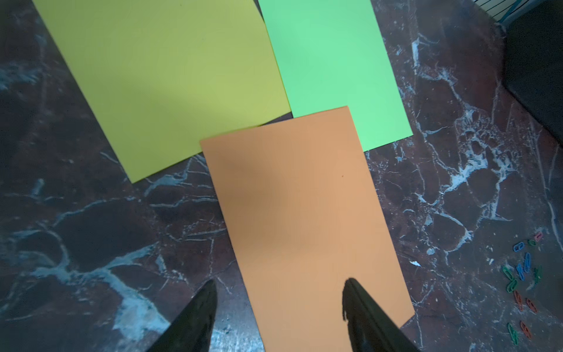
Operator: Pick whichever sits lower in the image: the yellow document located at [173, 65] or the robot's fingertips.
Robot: The robot's fingertips.
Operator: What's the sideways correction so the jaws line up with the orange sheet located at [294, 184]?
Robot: Right: 1.2 centimetres.
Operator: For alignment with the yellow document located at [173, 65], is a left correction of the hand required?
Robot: Yep.
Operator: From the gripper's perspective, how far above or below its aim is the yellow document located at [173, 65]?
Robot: Up: 9.0 centimetres.
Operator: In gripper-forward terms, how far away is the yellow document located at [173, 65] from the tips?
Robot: Approx. 10.6 centimetres.
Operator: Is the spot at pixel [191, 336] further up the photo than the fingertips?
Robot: Nope.
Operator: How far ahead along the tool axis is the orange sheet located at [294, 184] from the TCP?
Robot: Approx. 8.8 centimetres.
